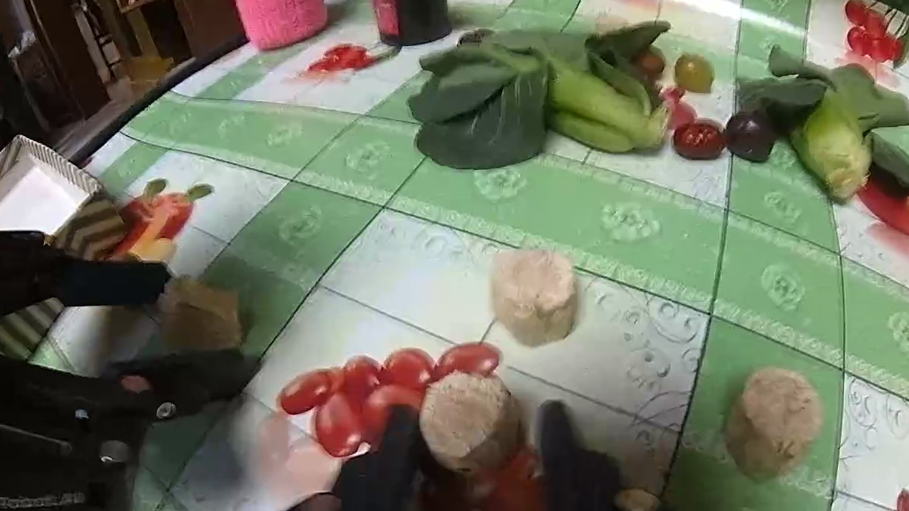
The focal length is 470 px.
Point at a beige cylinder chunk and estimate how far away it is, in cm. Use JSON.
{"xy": [466, 421], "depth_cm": 11.2}
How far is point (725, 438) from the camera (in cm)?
11.9
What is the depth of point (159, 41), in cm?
140.9
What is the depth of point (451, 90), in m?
0.223
